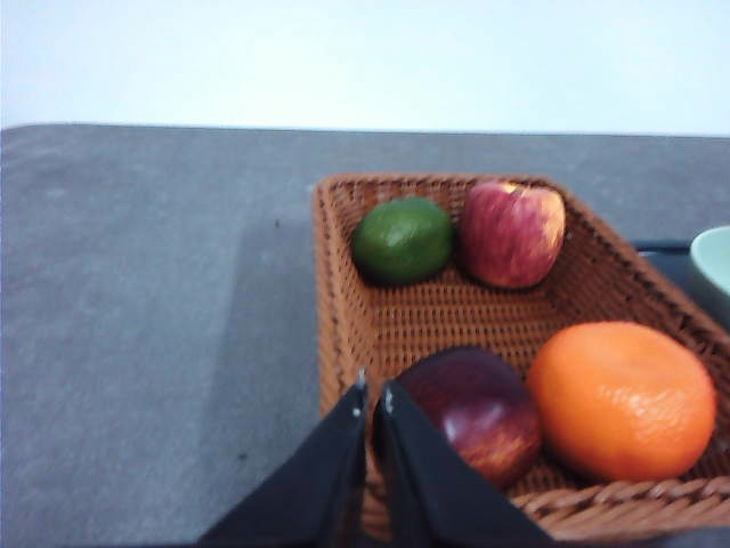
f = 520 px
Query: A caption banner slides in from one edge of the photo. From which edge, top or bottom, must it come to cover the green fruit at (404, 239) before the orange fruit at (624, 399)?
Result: Top.
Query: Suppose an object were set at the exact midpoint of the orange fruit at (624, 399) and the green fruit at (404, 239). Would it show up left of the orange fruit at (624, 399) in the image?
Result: Yes.
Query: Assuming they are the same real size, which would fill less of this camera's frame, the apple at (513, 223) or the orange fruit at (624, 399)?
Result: The apple.
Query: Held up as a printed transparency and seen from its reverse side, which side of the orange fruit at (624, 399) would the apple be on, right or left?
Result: Right.
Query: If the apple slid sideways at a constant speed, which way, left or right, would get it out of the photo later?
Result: Left.
